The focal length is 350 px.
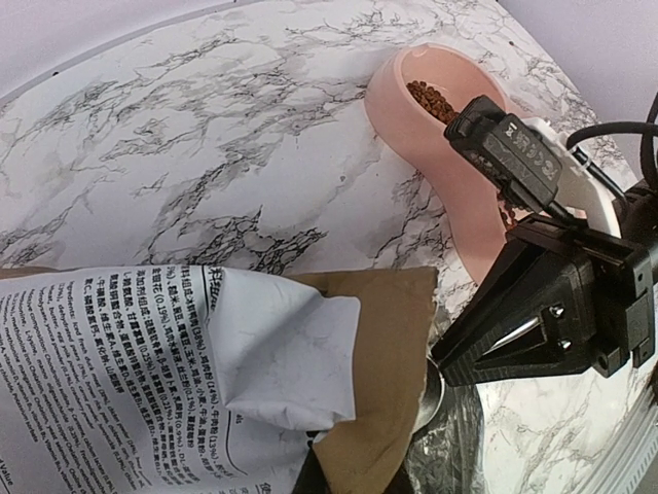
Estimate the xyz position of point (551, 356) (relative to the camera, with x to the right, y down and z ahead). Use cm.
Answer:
(11.1, 5.3, 14.9)

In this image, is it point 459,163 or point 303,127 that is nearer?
point 459,163

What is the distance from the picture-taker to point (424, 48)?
0.324m

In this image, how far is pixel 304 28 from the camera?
1.178ft

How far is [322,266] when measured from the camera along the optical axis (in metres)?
0.278

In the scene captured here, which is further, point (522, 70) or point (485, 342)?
point (522, 70)

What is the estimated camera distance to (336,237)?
0.944 feet

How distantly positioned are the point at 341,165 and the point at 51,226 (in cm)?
27.2

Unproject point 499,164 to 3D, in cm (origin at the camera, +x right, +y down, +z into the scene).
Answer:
(6.7, -3.7, 12.8)

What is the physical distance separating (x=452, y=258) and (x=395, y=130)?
132 millimetres

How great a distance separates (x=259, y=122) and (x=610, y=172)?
520mm

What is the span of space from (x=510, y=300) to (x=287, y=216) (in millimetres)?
190

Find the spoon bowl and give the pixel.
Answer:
[429, 396]

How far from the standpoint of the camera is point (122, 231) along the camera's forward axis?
0.250 metres

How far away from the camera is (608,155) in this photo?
0.434 metres

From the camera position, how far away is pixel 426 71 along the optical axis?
0.349 metres

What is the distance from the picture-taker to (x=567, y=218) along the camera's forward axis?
14.7cm

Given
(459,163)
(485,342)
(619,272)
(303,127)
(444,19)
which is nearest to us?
(619,272)
